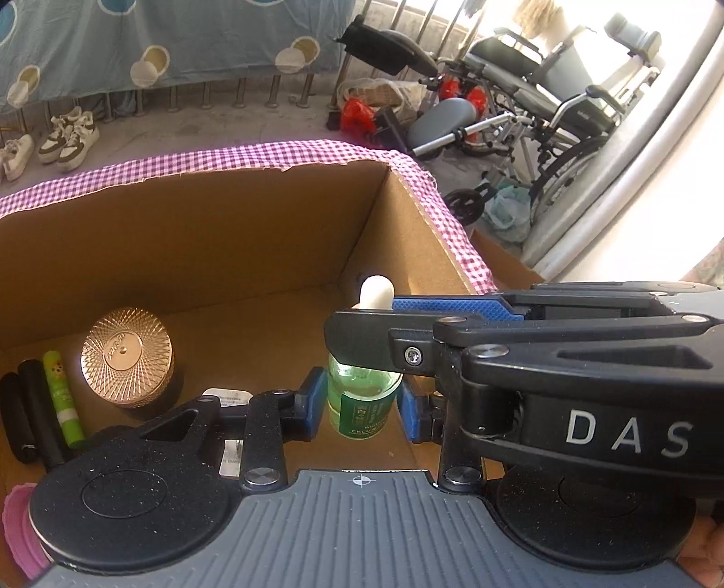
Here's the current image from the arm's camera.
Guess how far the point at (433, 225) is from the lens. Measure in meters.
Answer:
0.156 meters
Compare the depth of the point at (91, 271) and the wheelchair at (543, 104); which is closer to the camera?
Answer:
the point at (91, 271)
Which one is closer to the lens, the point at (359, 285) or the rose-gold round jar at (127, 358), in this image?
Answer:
the rose-gold round jar at (127, 358)
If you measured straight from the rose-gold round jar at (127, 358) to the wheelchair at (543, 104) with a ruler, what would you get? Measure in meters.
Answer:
1.086 meters
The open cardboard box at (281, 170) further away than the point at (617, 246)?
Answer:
no
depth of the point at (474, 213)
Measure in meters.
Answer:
1.021 meters
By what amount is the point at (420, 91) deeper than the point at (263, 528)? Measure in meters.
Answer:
1.104 meters
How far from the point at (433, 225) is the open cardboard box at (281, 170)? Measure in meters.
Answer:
0.077 meters
